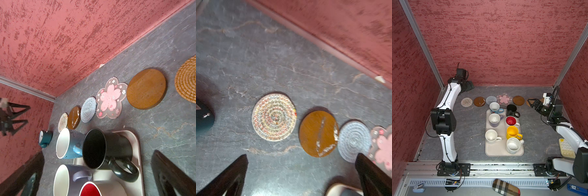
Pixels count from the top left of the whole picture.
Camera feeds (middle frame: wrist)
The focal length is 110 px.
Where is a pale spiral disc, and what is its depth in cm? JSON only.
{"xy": [274, 117], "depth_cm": 26.8}
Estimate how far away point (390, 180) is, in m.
0.065
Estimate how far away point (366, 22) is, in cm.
23.2
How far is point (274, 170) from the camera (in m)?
0.263
